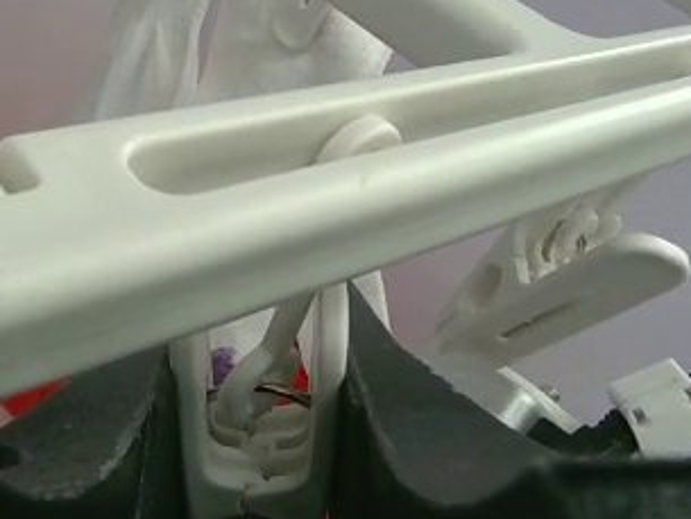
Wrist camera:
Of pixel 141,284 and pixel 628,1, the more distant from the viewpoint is pixel 628,1.
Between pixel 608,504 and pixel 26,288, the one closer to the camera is pixel 608,504.
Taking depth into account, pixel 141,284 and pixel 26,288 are 1 cm apart.
